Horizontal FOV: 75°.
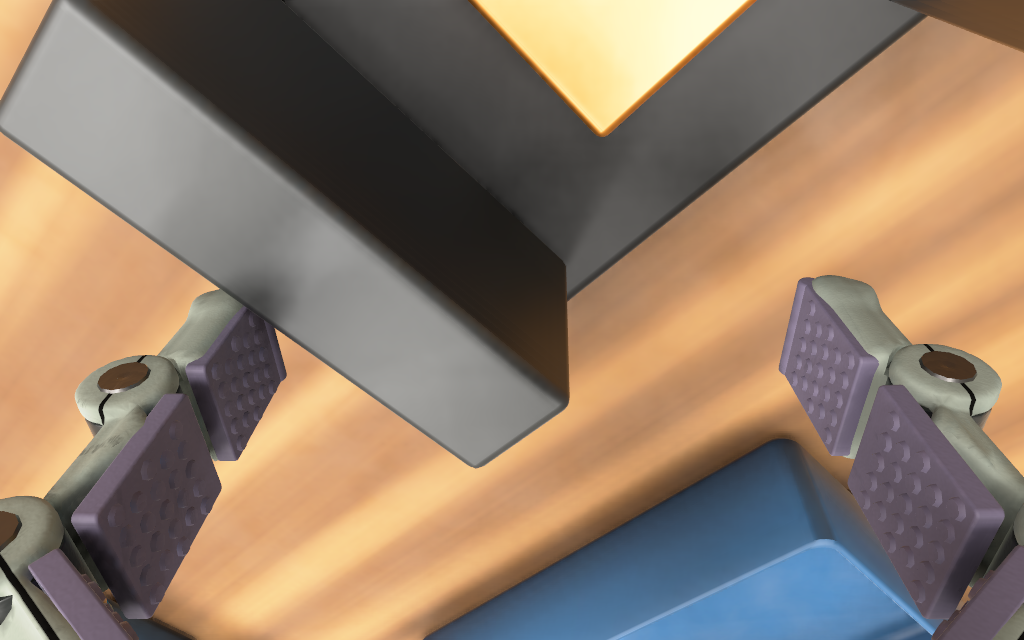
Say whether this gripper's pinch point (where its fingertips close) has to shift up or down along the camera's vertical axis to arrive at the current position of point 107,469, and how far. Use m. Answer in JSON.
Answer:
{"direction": "down", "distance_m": 0.020}

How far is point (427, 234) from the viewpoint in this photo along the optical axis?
13.2cm

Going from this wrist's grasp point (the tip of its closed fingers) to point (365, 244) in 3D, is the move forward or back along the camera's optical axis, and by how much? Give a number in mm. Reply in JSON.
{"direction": "back", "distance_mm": 23}

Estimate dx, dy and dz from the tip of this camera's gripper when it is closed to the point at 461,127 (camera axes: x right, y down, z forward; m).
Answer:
(-0.016, -0.049, 0.025)

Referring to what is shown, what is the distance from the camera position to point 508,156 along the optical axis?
0.551ft

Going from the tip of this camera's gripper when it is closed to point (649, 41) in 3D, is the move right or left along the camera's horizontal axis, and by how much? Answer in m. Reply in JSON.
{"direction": "right", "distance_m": 0.021}

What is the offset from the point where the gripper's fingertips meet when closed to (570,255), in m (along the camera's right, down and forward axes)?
(0.013, -0.019, 0.043)

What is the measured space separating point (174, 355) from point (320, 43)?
7.8 centimetres

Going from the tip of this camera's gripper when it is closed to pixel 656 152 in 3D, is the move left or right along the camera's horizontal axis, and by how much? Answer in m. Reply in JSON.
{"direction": "right", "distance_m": 0.032}

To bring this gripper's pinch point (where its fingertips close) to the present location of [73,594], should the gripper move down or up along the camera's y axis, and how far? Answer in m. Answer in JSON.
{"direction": "down", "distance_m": 0.030}

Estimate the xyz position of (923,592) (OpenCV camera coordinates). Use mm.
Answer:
(57, 38, 93)

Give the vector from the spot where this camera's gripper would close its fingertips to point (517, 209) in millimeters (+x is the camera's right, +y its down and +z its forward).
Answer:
(-2, -30, 36)

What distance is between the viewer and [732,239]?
0.690 ft

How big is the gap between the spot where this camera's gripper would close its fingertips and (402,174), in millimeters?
41

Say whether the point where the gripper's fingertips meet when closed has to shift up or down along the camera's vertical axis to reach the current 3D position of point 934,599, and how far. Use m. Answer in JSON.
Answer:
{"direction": "down", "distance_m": 0.037}

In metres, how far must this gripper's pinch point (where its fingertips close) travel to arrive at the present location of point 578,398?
0.12

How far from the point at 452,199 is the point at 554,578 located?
0.671ft

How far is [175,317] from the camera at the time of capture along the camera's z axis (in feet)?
0.79

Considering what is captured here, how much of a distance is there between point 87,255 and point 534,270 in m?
0.16

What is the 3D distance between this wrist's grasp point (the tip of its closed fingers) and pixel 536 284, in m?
0.02
